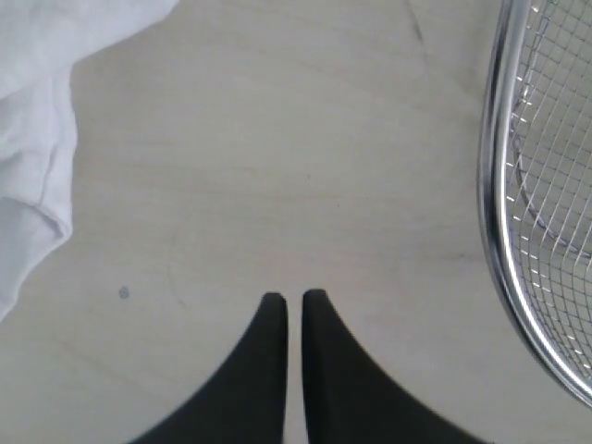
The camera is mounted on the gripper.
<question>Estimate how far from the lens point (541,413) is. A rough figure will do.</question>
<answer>About 9 inches</answer>
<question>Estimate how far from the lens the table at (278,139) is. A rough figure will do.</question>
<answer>About 7 inches</answer>
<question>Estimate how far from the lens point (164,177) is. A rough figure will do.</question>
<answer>About 7 inches</answer>
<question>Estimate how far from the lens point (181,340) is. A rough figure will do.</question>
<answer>About 8 inches</answer>
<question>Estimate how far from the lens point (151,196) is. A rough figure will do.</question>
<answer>About 7 inches</answer>
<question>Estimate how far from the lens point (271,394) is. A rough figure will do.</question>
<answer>About 3 inches</answer>
